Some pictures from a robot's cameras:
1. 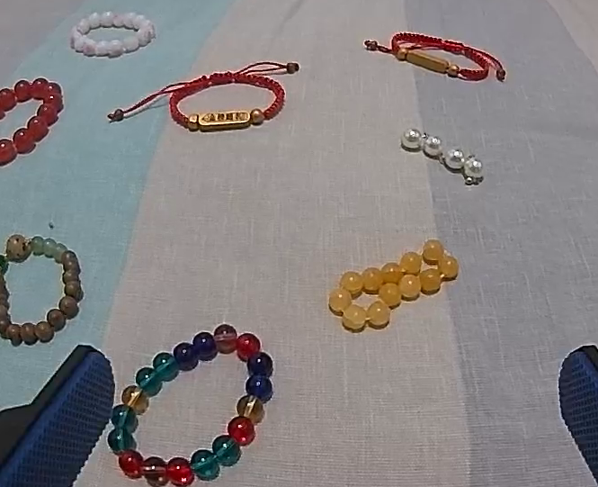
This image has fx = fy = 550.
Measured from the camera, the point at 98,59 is 37.8 cm away.
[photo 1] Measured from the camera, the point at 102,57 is 38.0 cm away.
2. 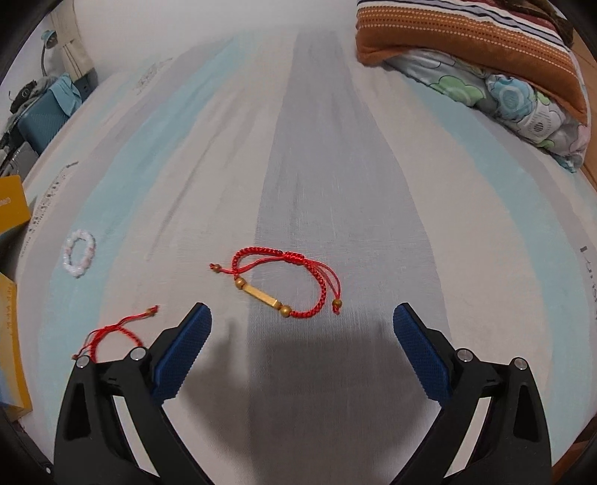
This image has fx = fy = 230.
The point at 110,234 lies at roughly 19.0 cm from the camera.
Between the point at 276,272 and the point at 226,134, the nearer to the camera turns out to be the point at 276,272.
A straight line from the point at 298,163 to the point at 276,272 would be 12.7 cm long.
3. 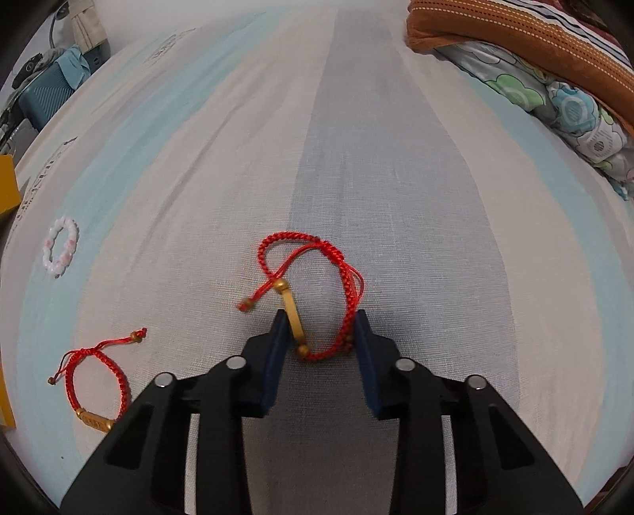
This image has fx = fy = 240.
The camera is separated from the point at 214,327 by 11.3 cm.
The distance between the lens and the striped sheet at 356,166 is 17.2 cm.
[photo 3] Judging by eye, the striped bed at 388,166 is 17.5 cm from the camera.
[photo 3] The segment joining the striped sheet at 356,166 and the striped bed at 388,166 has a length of 2.5 cm.
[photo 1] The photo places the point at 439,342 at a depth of 22.2 cm.
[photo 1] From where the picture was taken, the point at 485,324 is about 22.6 cm away.
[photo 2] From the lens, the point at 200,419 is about 11.0 cm away.
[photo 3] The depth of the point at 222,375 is 6.8 cm.
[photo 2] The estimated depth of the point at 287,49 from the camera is 50.2 cm.
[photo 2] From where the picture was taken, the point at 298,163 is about 23.5 cm away.
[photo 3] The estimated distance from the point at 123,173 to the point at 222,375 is 23.4 cm.
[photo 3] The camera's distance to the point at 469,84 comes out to 32.6 cm.
